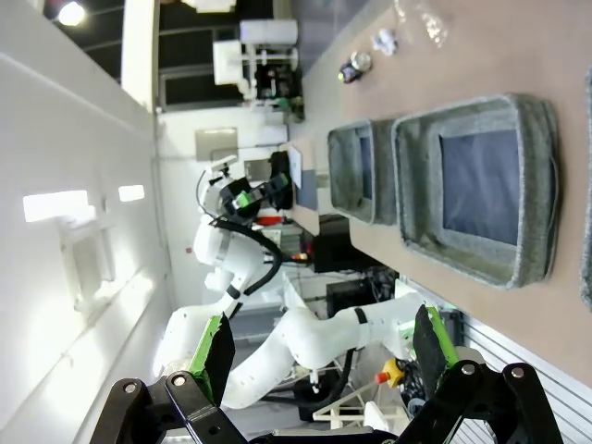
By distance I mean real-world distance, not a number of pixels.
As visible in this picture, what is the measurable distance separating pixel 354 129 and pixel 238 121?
18.288ft

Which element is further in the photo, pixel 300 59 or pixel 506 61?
pixel 300 59

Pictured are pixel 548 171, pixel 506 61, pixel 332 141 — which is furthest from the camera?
pixel 332 141

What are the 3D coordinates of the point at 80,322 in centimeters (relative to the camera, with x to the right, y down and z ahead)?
(-171.3, 73.0, 226.9)

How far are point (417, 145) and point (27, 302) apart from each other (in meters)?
2.243

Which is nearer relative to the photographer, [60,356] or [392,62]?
[392,62]

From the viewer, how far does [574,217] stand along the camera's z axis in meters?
0.288

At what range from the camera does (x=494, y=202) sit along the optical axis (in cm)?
42.7

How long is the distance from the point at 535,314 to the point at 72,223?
2.952m

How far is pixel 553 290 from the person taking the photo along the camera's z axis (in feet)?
1.072

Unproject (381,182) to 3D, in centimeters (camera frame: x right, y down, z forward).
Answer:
(17.2, -9.5, 64.7)

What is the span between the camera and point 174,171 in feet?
19.309

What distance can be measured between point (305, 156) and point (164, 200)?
15.255ft

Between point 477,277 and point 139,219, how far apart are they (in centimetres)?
464.5

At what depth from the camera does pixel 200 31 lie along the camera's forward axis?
5.477 metres

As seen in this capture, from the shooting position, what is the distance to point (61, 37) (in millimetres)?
1993

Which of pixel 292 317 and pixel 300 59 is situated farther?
pixel 300 59

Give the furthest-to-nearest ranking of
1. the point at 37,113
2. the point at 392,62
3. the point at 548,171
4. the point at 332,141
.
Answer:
the point at 37,113
the point at 332,141
the point at 392,62
the point at 548,171

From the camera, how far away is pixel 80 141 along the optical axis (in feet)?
8.595

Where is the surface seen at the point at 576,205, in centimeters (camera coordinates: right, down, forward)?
(31.7, -2.8, 28.5)

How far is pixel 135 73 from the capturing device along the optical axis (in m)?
5.050

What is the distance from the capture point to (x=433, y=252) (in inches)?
20.43

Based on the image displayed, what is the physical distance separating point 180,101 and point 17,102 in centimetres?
441.3
